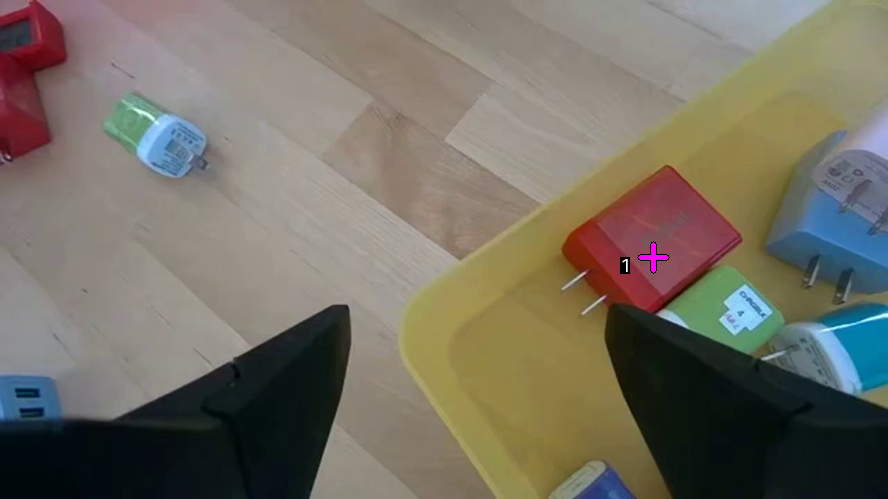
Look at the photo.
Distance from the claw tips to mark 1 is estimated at 10 cm.
